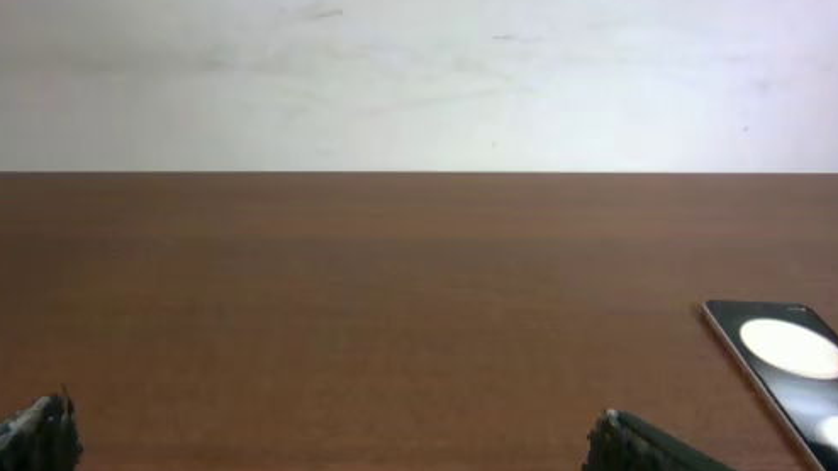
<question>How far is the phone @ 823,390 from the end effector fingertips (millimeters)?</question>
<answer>367</answer>
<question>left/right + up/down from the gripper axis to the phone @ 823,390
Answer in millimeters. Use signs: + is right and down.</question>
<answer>(283, 148)</answer>
